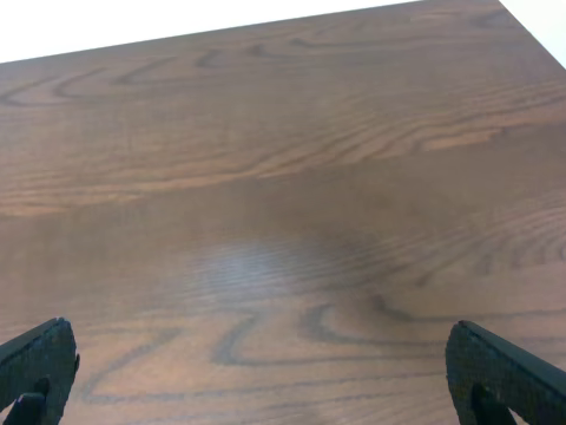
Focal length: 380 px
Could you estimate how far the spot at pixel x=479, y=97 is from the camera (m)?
0.578
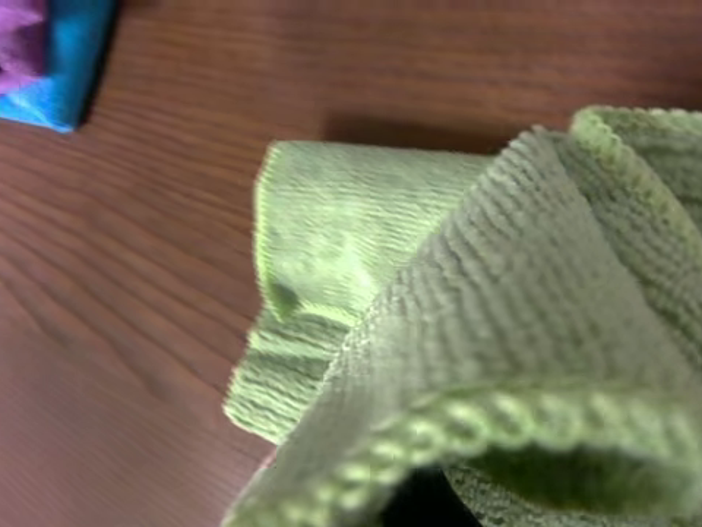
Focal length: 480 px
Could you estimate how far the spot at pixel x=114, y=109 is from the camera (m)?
0.247
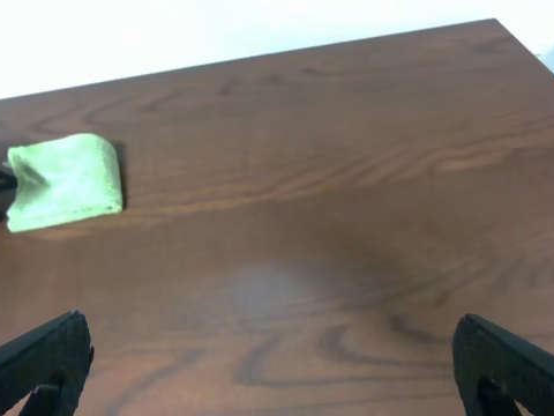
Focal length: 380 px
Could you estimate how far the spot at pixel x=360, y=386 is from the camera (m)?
0.371
